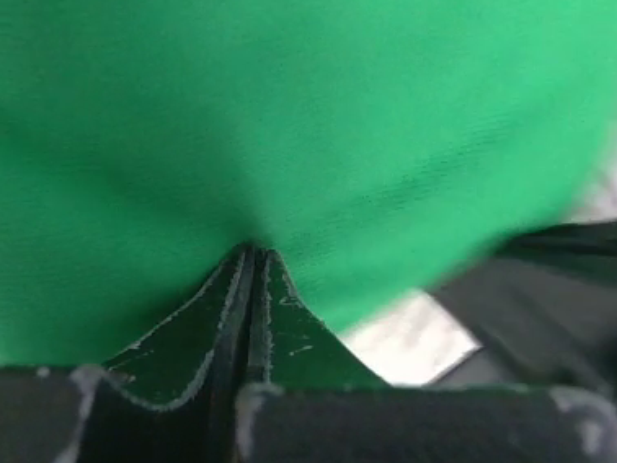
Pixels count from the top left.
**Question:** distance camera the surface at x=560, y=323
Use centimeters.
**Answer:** 20.5 cm

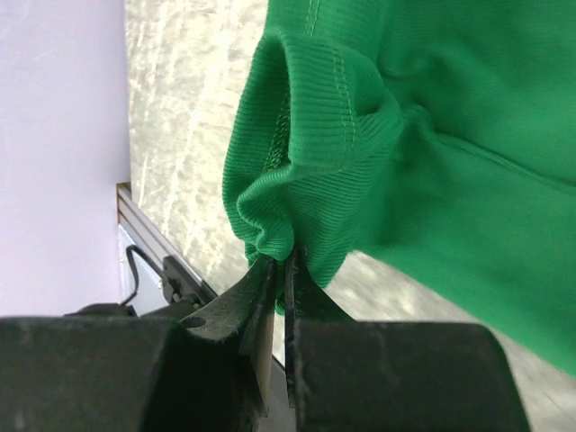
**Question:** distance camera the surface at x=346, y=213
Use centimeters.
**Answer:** 13.8 cm

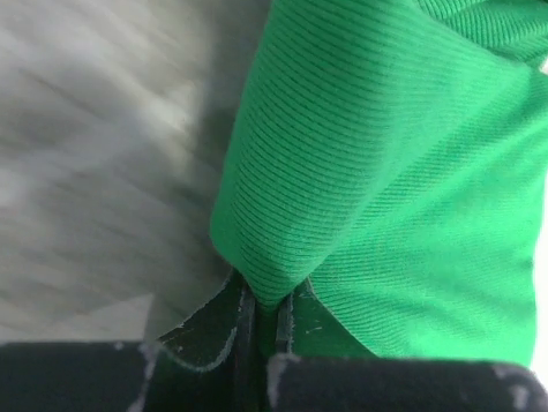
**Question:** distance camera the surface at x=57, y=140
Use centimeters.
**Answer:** 10.5 cm

